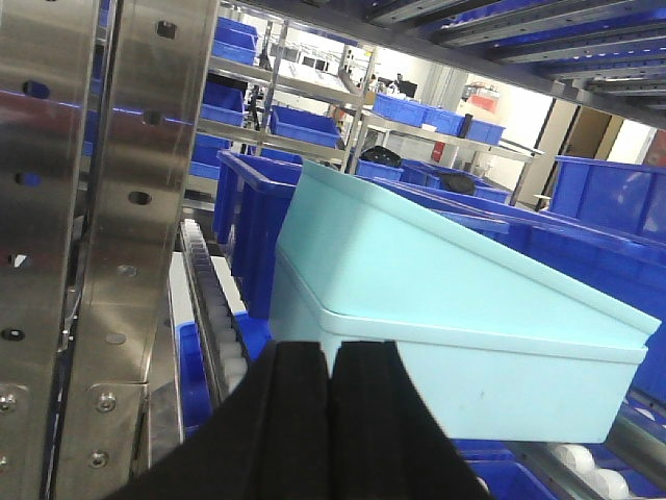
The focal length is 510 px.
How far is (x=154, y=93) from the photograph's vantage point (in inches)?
11.33

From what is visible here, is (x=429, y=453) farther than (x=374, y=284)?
No

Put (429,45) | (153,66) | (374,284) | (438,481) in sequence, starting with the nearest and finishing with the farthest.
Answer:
(438,481) → (153,66) → (374,284) → (429,45)

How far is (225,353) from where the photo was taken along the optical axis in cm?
44.4

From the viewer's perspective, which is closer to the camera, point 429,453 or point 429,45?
point 429,453

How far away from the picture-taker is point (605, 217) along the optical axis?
3.187 ft

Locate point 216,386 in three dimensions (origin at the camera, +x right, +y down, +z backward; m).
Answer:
(-0.080, 0.125, -0.403)

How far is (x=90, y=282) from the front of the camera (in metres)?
0.32

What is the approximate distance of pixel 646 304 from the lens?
68.4cm

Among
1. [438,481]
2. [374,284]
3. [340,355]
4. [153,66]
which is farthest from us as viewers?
[374,284]

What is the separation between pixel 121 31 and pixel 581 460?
0.51 metres

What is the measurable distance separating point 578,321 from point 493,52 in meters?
0.71

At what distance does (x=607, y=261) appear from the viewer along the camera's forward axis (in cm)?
70.6

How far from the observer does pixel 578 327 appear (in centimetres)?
45.4

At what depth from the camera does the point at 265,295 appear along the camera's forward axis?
2.023 feet

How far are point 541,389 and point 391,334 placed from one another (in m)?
0.17

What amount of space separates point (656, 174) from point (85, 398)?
99.6cm

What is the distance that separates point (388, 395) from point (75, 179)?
0.783 ft

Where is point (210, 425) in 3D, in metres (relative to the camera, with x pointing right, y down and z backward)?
(-0.018, 0.032, -0.084)

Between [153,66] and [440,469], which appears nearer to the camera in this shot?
[440,469]

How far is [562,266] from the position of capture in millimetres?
795

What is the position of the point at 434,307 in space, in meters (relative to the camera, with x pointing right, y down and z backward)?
(0.093, 0.065, -0.413)
